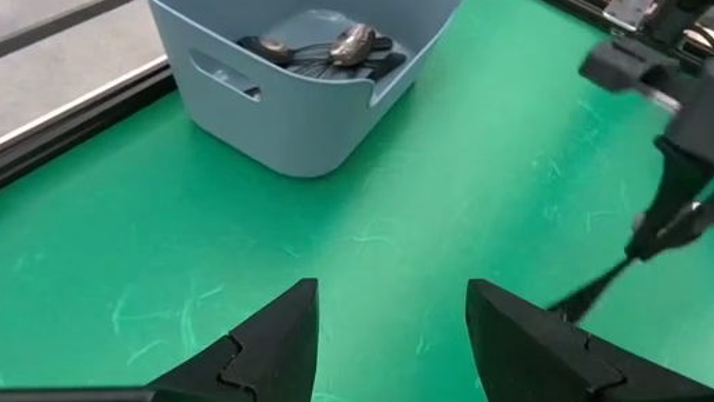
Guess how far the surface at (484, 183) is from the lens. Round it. 16 in
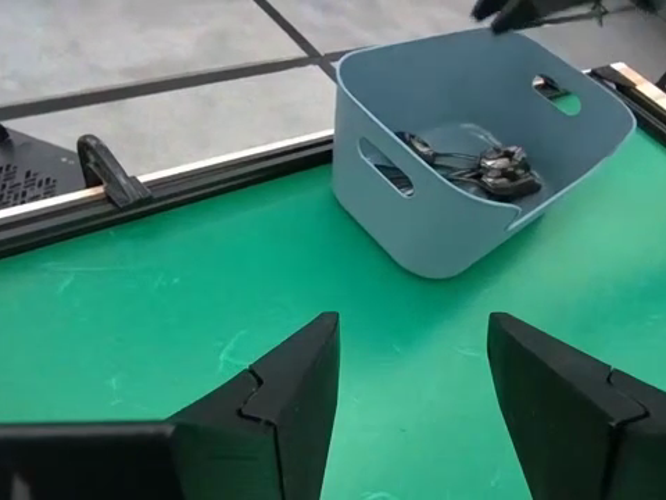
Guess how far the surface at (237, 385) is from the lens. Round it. 3 in
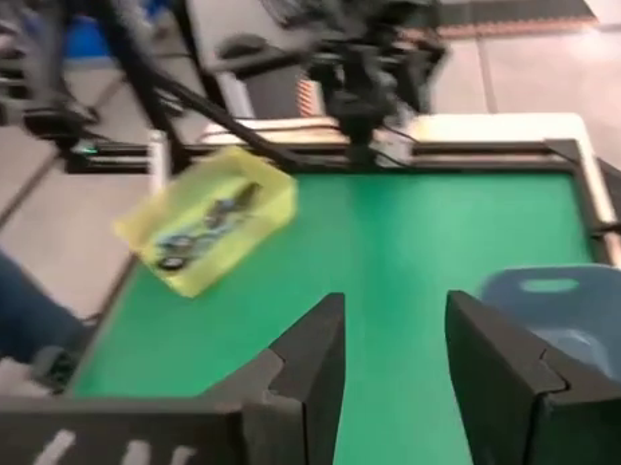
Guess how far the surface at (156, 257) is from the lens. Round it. 29 in
